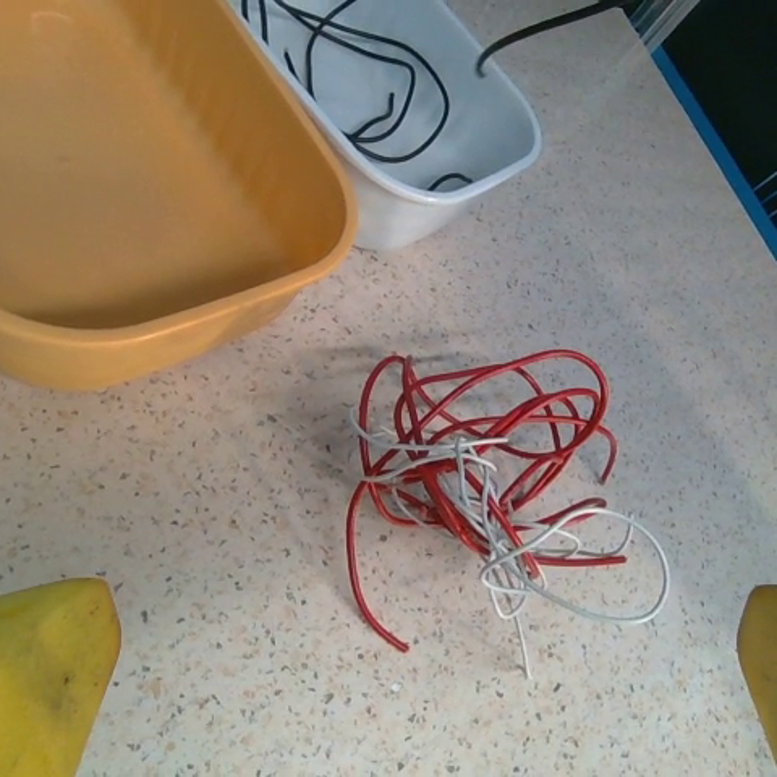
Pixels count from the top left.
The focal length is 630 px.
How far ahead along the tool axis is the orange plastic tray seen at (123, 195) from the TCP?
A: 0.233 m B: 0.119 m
A: 0.233 m
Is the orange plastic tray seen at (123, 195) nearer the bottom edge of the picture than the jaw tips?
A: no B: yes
A: no
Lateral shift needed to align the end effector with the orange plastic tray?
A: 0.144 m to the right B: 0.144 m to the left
B: 0.144 m to the left
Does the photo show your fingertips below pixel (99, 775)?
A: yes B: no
B: no
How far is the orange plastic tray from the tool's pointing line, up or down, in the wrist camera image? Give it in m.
0.020 m up
